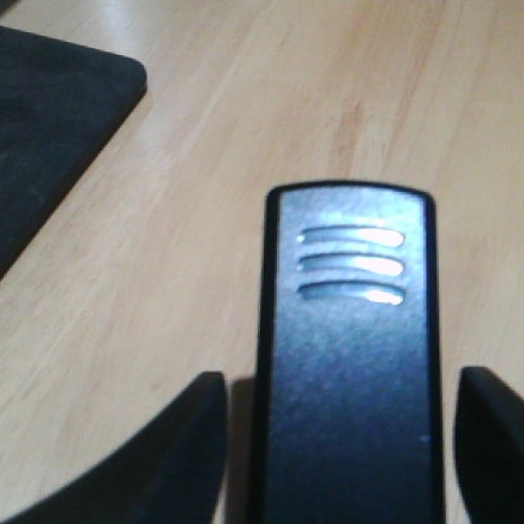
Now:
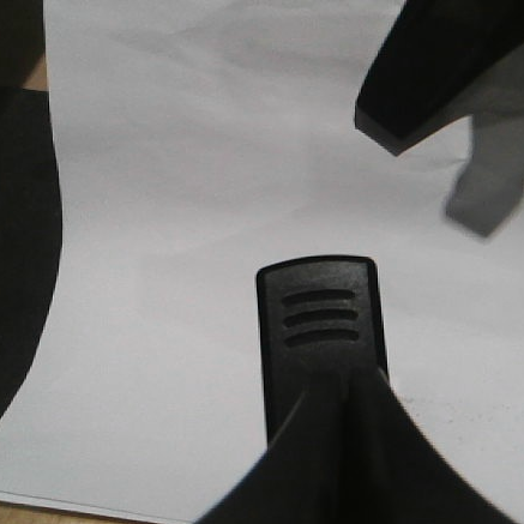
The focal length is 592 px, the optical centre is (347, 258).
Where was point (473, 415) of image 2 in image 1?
hidden
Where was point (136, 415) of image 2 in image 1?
[58, 410]
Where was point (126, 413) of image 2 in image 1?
[46, 406]
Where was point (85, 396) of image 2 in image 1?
out of view
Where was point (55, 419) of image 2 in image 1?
out of view
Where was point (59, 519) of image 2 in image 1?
out of view
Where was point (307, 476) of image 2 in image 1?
on the gripper
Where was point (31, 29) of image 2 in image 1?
out of view
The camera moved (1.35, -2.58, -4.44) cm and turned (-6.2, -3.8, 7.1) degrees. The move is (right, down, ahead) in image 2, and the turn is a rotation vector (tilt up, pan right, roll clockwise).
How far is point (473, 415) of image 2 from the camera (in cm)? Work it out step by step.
Same point in image 1: hidden, so can't triangulate
Depth by eye ≈ 21.9 cm
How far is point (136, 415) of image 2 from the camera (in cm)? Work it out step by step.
Same point in image 1: (58, 410)
Lens distortion: small
With the camera's turn undone = (58, 410) rotated by (6.2, 3.8, -7.1) degrees = (127, 370)
Disparity in y = 370 - 415 = -45 px
Pixels from centre = 370 - 258 = 112 px
Depth = (focal length · move down - pixels from centre · move ahead) / disparity = (592 · (-2.58) - 112 · (-4.44)) / (-45) = (-1527.36 - (-497.28)) / (-45) = -1030.08 / (-45) = 22.9 cm
